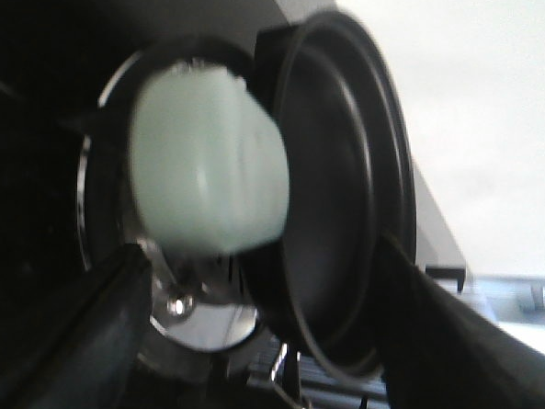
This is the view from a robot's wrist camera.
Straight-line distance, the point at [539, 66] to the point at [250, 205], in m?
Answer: 0.481 m
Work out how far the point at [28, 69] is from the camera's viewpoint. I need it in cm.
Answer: 16.5 cm
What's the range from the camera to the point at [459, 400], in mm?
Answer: 77 mm
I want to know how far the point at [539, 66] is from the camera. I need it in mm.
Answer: 470 mm
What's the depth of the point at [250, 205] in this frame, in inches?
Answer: 4.4 in
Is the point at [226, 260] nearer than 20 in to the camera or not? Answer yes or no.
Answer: Yes
